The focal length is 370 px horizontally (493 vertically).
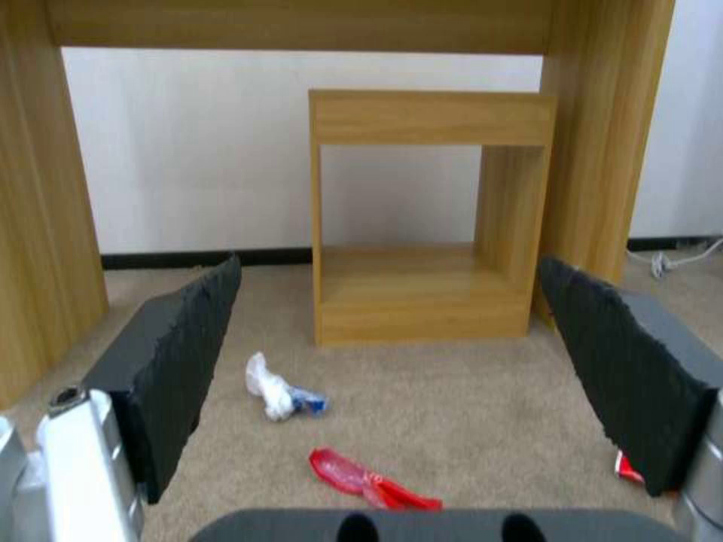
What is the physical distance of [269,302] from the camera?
1.142 meters

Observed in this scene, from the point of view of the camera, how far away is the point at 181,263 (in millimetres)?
1336

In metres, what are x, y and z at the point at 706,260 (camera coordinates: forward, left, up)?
(1.458, -1.390, 0.029)

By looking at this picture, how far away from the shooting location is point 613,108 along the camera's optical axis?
0.783 meters

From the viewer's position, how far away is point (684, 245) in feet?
5.098

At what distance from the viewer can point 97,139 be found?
123.3 cm

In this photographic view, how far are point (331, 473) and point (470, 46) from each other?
35.56 inches

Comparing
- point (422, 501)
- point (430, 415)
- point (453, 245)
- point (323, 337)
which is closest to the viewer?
point (422, 501)

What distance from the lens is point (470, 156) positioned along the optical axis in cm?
135.6

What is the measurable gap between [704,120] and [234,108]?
1796 millimetres

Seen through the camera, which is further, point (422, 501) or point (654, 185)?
point (654, 185)

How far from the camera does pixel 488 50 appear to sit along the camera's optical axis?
1.016 metres

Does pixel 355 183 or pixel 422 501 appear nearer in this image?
pixel 422 501

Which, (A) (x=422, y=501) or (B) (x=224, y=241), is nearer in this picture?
(A) (x=422, y=501)

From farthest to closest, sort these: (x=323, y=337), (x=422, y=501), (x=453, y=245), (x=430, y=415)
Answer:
(x=453, y=245), (x=323, y=337), (x=430, y=415), (x=422, y=501)

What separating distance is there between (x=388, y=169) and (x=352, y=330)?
56.6 cm

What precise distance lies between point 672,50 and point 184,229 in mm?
1884

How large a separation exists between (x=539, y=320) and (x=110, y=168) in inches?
57.98

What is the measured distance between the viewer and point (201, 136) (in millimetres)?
1264

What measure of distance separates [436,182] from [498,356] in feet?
1.995

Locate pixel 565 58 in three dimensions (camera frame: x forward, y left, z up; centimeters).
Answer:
(94.1, -52.7, 41.7)

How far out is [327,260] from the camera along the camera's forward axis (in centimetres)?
117.2

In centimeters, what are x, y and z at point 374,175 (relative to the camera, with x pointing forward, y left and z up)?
(134.1, -4.1, 26.3)
